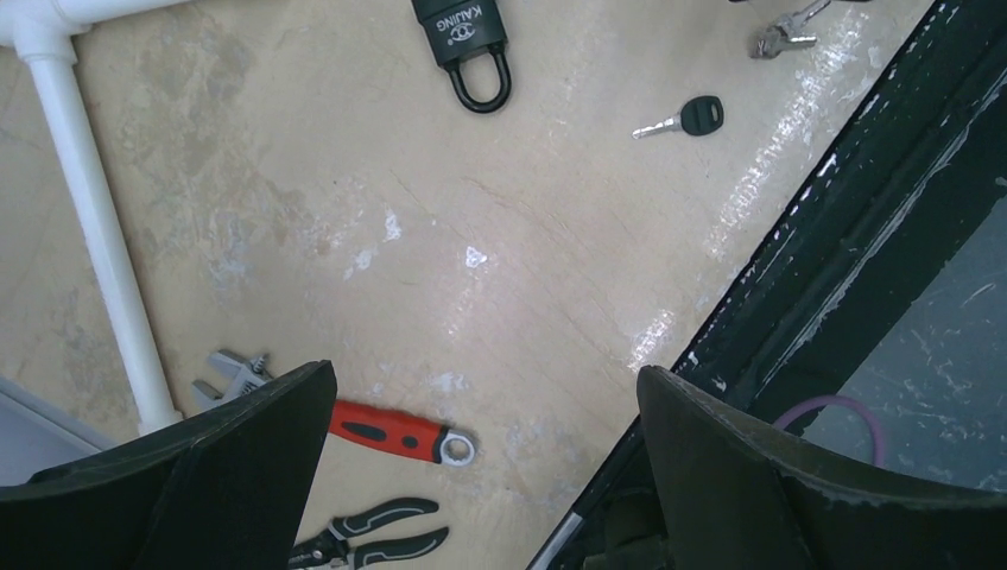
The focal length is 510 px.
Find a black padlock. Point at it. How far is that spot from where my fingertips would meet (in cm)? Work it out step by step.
Where the fingertips would meet: pixel (483, 373), depth ≈ 14.8 cm
Black padlock: pixel (463, 24), depth ≈ 34.3 cm
Ahead = object depth - fingertip depth = 34.3 - 14.8 = 19.5 cm
Right of the fingertips ≈ -2.4 cm
Down from the fingertips ≈ -20.4 cm
Distance = sqrt(ahead^2 + right^2 + down^2) = sqrt(19.5^2 + (-2.4)^2 + (-20.4)^2) = 28.3 cm
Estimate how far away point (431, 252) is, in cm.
40.7
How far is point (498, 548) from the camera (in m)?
0.459
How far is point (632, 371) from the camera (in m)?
0.409
